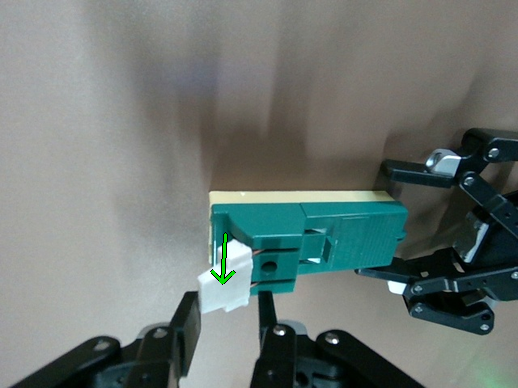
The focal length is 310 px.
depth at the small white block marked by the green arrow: 14.6 cm
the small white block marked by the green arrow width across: 2.6 cm
